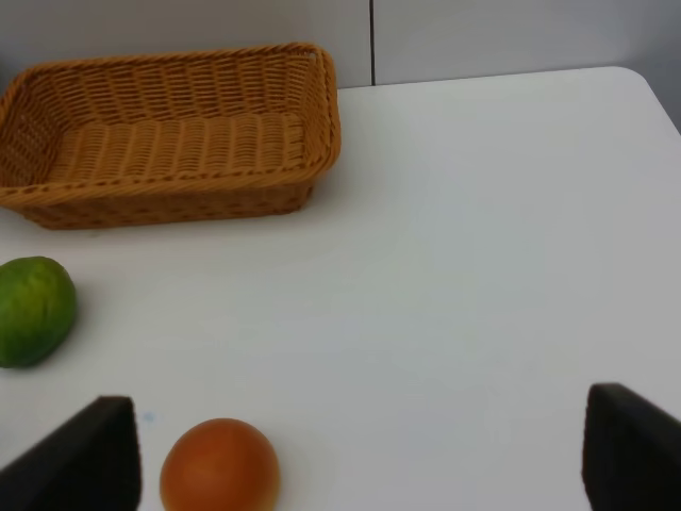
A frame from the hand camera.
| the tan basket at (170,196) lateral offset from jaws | Left by 13 cm. |
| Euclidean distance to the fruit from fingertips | 24 cm. |
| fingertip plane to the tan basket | 38 cm. |
